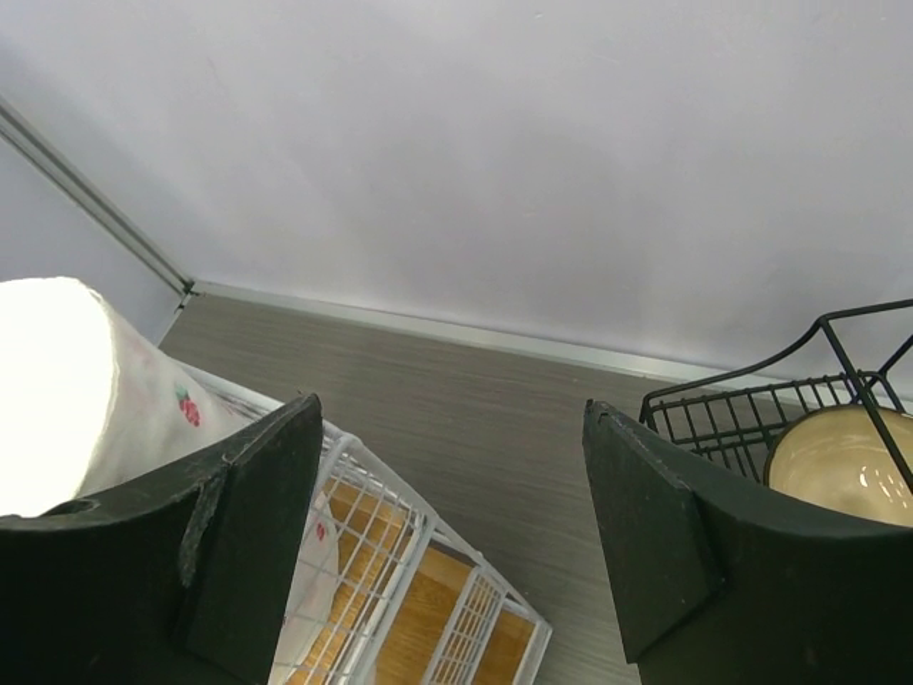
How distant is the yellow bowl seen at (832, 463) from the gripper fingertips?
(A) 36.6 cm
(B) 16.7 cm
(A) 36.6 cm
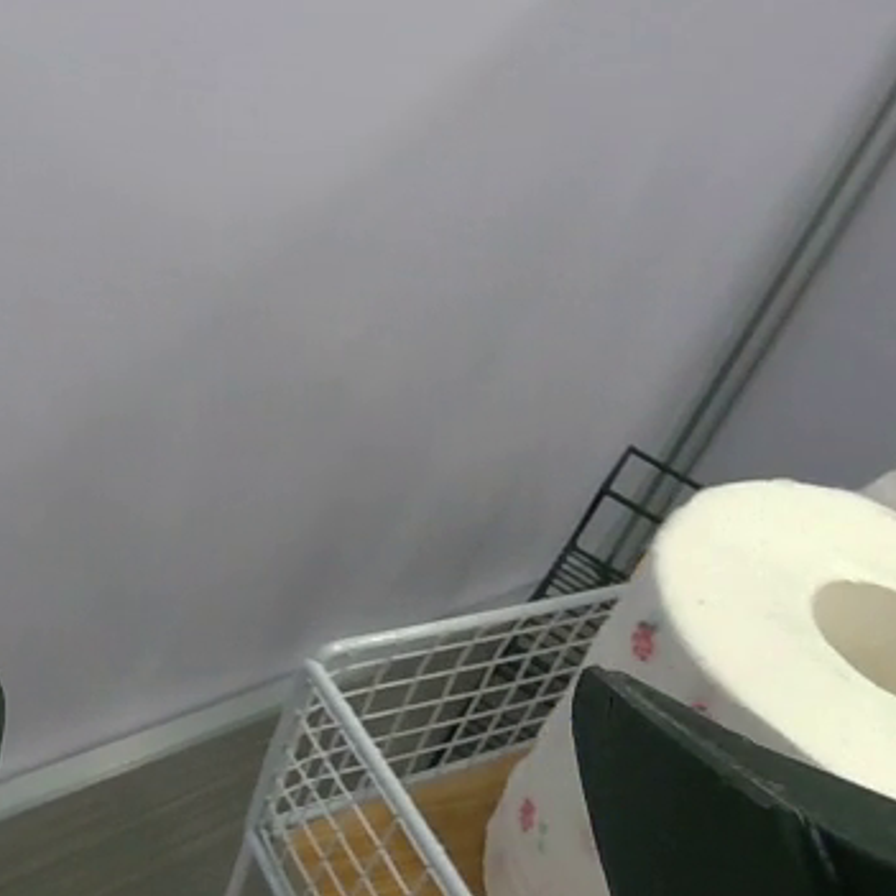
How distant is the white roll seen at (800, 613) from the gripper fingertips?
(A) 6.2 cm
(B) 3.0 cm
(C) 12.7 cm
(C) 12.7 cm
